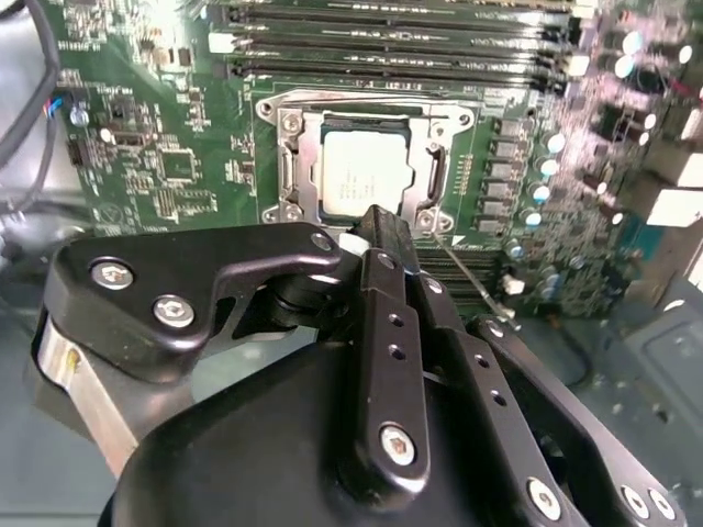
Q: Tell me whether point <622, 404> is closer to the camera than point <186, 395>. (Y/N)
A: N.
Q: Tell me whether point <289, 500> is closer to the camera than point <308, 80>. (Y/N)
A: Y.
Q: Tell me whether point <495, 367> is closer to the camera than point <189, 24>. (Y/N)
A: Y.
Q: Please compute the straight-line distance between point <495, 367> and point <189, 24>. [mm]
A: 183 millimeters or so.
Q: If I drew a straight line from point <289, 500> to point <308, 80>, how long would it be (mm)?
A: Estimated: 179 millimeters.
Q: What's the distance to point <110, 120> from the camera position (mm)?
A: About 202 millimeters from the camera.
